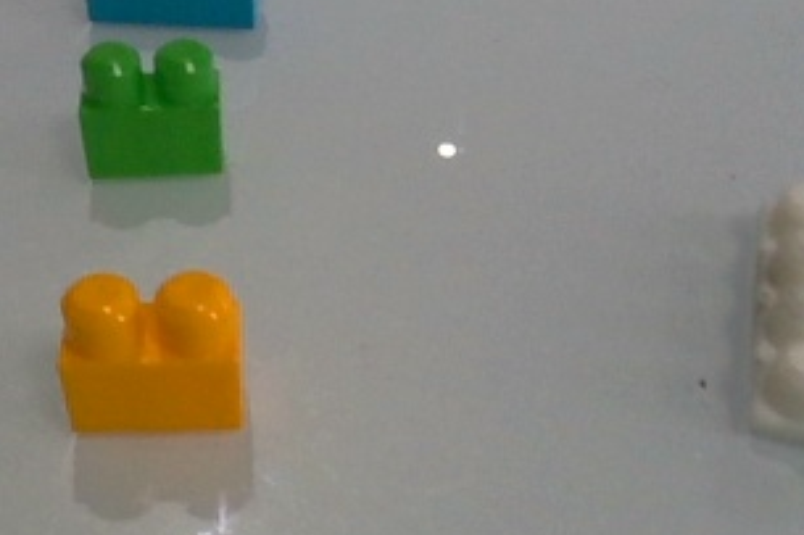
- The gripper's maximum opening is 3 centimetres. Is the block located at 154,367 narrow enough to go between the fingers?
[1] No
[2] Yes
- [1] No
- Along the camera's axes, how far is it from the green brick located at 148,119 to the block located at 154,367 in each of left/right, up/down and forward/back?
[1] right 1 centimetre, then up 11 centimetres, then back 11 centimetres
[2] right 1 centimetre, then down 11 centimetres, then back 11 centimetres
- [2] right 1 centimetre, then down 11 centimetres, then back 11 centimetres
